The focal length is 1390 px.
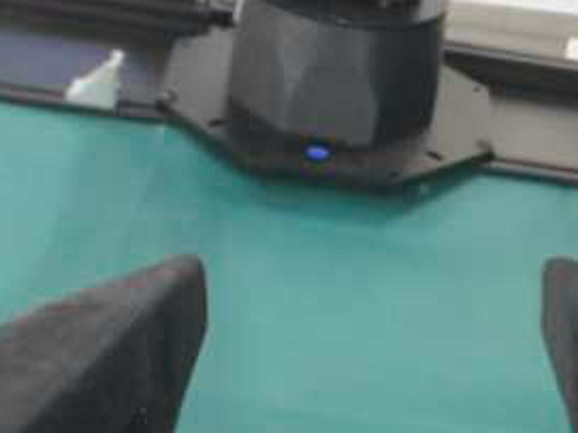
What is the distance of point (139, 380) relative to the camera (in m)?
0.124

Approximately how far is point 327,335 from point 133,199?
5.90 inches

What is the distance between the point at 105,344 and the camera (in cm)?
11.6

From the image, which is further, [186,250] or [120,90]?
[120,90]

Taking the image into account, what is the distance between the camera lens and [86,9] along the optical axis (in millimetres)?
938

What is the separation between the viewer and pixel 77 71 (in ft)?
2.855

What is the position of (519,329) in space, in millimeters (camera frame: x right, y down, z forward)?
(113, 56, 674)

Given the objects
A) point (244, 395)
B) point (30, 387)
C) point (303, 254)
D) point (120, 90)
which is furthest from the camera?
point (120, 90)

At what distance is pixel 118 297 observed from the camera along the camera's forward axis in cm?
13.3

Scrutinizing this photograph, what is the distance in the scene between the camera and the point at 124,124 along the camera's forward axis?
0.816 meters

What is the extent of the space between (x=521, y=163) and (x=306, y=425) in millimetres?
286

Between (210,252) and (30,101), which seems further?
(30,101)

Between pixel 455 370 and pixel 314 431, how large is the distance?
0.085 metres

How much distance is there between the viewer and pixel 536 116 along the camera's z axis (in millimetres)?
888

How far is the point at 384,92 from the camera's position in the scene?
0.784m

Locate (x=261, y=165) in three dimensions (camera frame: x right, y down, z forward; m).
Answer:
(-0.015, -0.028, 0.764)

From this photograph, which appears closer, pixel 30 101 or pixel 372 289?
pixel 372 289

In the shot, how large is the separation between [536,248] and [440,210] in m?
0.060

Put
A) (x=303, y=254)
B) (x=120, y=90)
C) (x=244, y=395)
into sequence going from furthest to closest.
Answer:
(x=120, y=90)
(x=303, y=254)
(x=244, y=395)

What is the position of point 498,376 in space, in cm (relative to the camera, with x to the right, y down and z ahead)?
(9.7, 7.4, 63.8)

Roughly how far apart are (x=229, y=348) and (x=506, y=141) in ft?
0.946

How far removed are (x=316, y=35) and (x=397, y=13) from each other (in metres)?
0.052

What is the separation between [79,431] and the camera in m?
0.107
